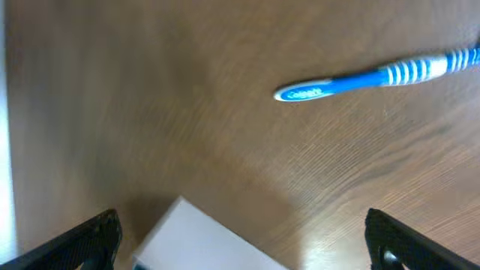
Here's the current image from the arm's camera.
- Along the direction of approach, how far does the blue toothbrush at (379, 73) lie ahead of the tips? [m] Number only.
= 0.107
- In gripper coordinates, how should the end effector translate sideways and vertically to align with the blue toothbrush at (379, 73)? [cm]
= 10.2 to the right, then 3.8 up
